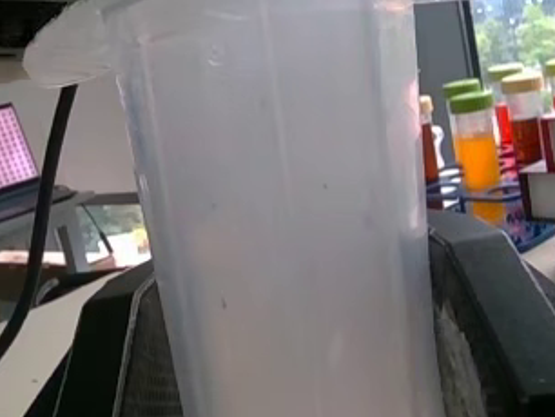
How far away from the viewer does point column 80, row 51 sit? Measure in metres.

The depth is 0.086 m.

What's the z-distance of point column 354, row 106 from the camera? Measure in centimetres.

I'd estimate 7.5 cm.

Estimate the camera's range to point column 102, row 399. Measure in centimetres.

The camera is 6.7 cm from point column 102, row 399.

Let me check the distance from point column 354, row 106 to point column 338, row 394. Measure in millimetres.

Close to 32 mm.

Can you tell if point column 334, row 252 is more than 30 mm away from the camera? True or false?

True.

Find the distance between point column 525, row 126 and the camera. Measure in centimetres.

It's 64.3 cm away.

